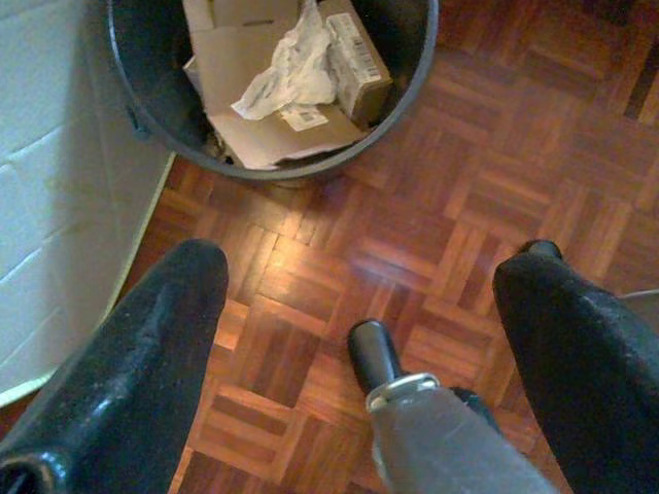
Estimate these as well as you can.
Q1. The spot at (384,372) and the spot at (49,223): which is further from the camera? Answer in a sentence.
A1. It's the spot at (384,372).

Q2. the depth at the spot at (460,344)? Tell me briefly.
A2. Depth: 0.644 m.

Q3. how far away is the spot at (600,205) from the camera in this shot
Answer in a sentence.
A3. That's 0.645 m.

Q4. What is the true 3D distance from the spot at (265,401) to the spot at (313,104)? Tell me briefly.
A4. Somewhere around 0.442 m.

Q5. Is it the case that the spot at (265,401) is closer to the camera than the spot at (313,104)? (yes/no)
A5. No

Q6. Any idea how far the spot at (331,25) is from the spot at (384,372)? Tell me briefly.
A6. Straight line: 0.448 m.

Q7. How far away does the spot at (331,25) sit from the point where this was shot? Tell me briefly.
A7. 0.485 m or so.

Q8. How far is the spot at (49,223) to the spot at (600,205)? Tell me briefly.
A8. Estimated: 0.745 m.

